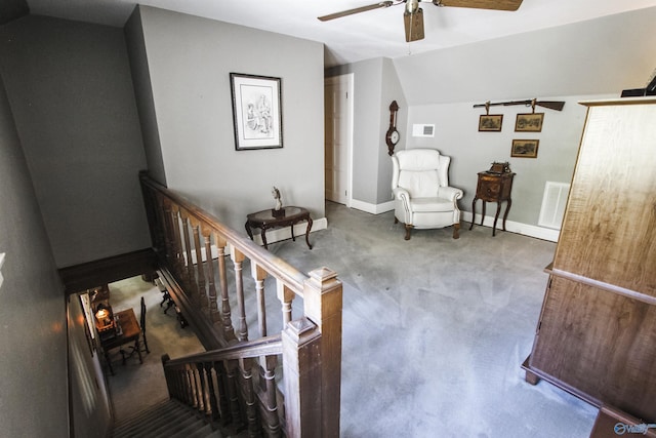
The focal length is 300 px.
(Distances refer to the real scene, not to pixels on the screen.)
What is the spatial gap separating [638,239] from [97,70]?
4122 millimetres

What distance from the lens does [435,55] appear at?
3.81 metres

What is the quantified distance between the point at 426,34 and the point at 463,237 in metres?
2.37

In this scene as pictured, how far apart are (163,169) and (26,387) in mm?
2070

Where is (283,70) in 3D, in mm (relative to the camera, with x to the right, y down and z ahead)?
(-485, -1618, 3311)

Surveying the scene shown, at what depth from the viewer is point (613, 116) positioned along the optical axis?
129 centimetres

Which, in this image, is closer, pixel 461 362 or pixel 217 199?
pixel 461 362

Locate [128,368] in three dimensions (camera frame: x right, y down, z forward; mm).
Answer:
(-2934, 2202, 4477)

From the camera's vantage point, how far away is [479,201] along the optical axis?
14.2 feet

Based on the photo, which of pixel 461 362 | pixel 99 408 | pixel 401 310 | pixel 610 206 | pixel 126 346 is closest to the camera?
pixel 610 206

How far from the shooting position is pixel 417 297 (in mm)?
2547

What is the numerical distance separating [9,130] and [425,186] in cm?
413

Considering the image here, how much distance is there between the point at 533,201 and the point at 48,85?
5.23m

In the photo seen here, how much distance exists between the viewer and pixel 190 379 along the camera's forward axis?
216cm

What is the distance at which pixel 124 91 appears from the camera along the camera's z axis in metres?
3.05

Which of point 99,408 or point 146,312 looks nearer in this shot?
point 99,408

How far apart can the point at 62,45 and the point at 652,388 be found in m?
4.61

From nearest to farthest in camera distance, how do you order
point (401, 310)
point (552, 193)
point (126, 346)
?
point (401, 310), point (552, 193), point (126, 346)

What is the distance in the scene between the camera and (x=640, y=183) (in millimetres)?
1259

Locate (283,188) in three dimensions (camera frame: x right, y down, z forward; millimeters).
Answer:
(-535, -369, 3650)

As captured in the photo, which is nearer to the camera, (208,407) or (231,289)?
(208,407)

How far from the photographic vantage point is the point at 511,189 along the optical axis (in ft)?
12.9

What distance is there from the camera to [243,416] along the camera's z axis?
1.68 m
